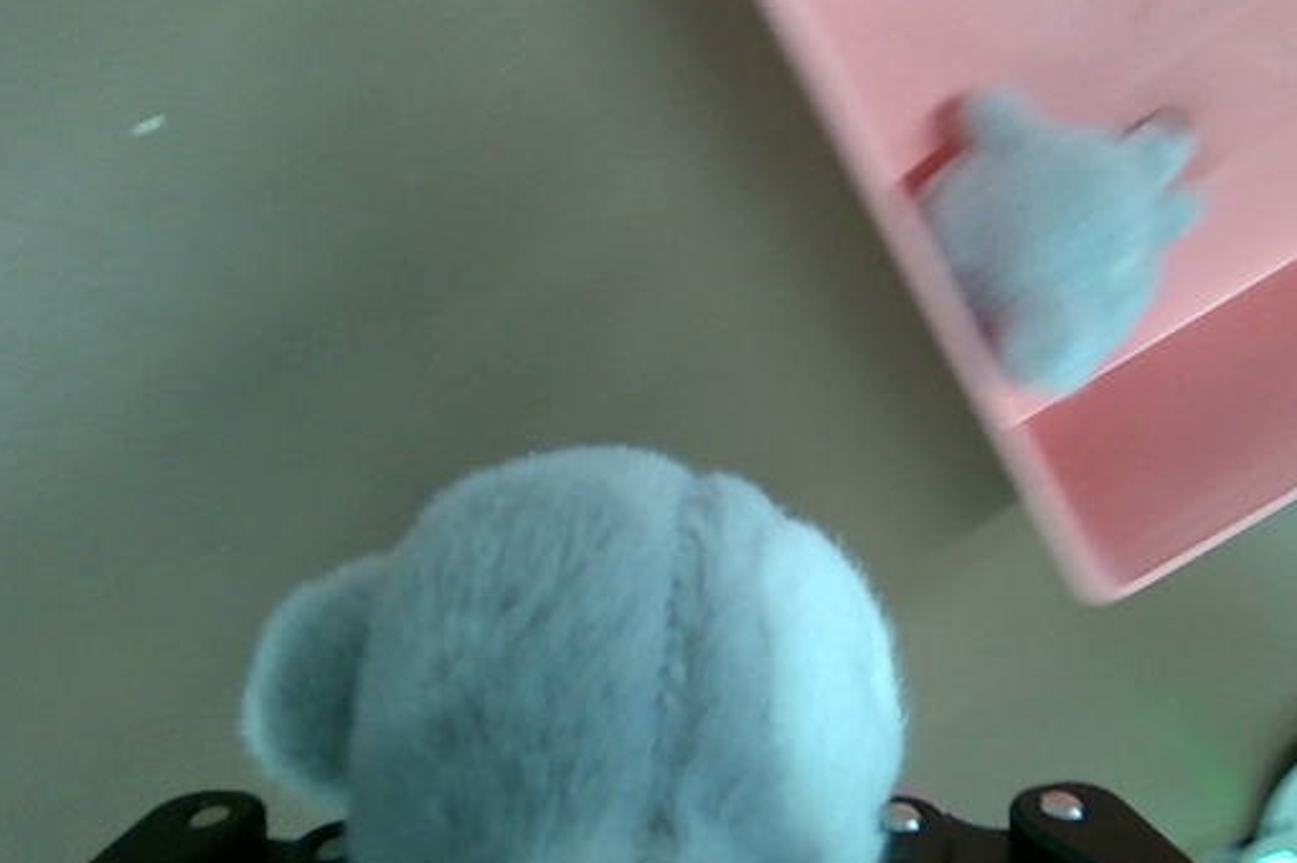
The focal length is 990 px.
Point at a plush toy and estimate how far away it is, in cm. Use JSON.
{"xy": [623, 714], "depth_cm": 10.5}
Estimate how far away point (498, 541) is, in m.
0.116
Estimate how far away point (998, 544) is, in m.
0.444
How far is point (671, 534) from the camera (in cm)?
12.0
